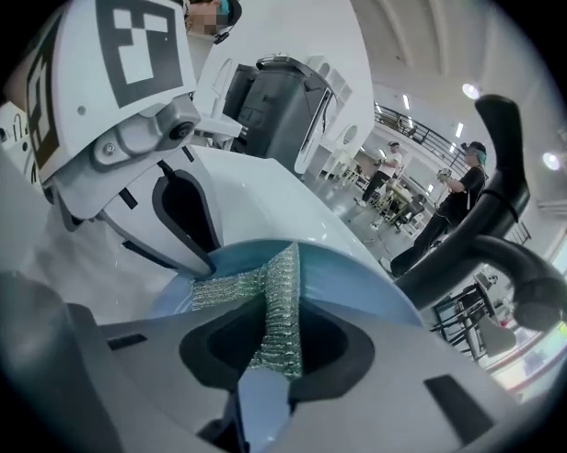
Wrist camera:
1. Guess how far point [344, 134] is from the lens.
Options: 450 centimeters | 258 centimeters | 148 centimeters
258 centimeters
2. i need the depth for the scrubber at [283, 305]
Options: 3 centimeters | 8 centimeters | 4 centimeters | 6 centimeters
8 centimeters
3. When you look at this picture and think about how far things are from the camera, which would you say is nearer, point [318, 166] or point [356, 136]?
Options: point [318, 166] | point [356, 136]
point [318, 166]
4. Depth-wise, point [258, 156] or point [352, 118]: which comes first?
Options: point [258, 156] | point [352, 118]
point [258, 156]
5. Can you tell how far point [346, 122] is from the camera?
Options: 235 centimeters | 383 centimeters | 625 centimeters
235 centimeters
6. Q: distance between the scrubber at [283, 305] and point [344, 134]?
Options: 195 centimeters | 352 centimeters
352 centimeters
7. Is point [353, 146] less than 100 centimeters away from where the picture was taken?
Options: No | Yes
No
